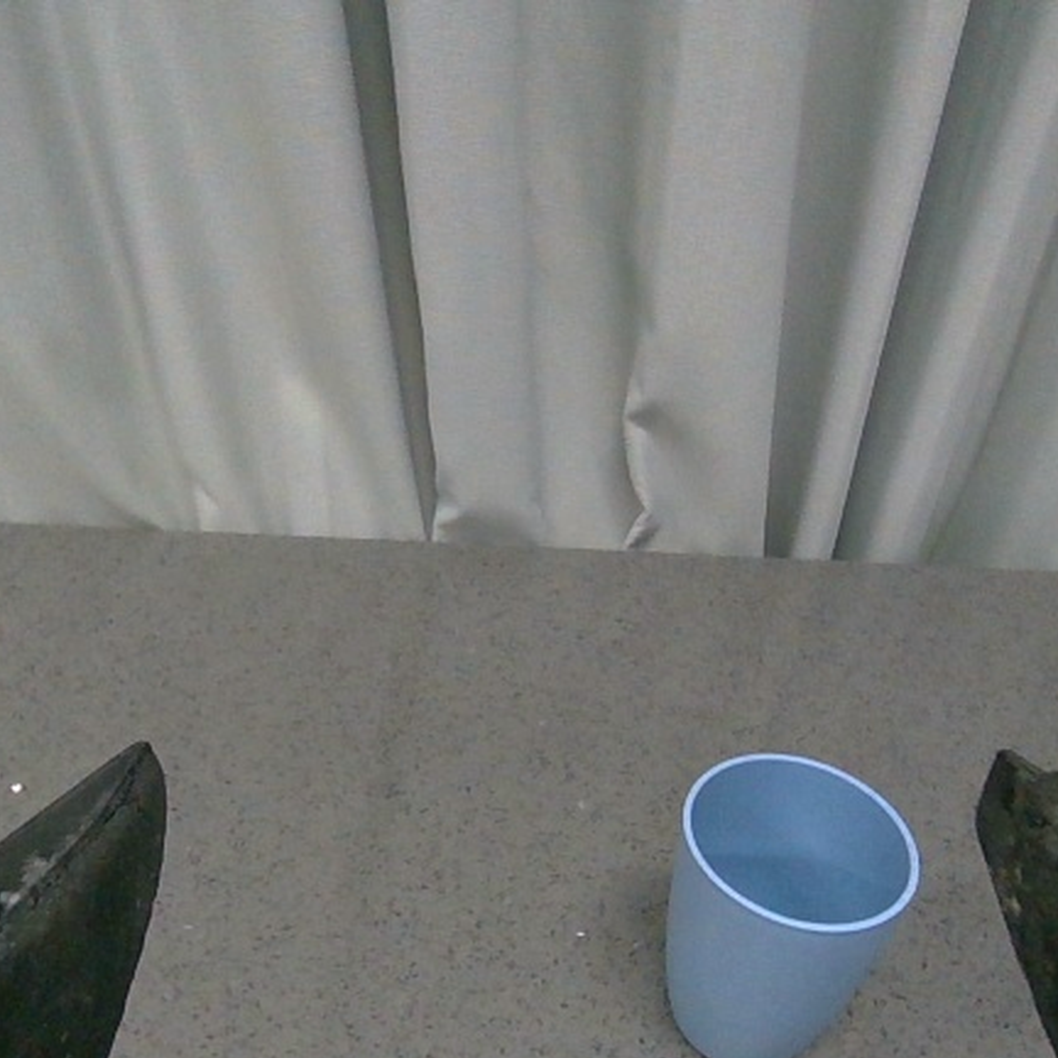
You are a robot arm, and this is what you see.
A gripper closing on the cup @ column 797, row 868 needs an opening of about 71 mm.
The object referred to as the cup @ column 797, row 868 is roughly 118 mm long.
Seen from the camera, the cup @ column 797, row 868 lies at a depth of 378 mm.
